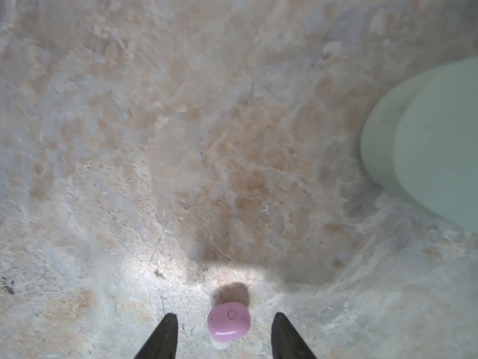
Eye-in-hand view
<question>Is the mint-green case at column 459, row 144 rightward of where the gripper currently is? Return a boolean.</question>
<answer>true</answer>
